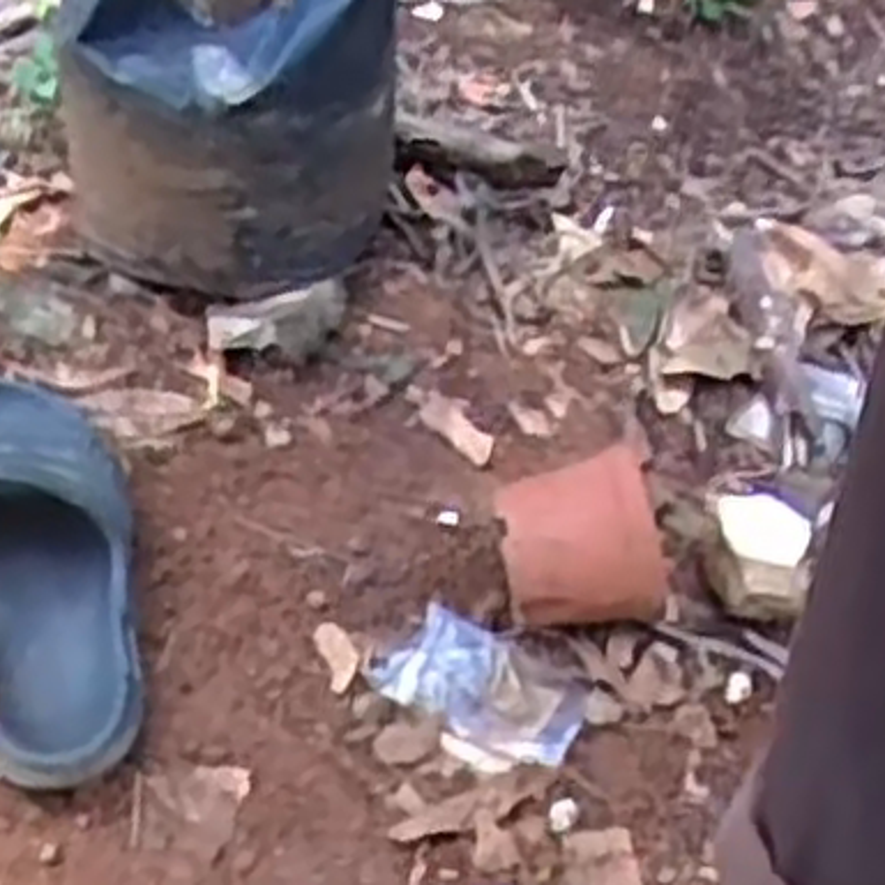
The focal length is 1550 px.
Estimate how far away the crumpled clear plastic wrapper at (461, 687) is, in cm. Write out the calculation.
Edge pixels: (393, 650), (563, 759)
True size ≈ 11.3 cm
Apparent size = √((563 - 393)² + (759 - 650)²) = 202 px
Distance = focal length × true size / apparent size = 1550 × 11.3 / 202 = 86.7 cm
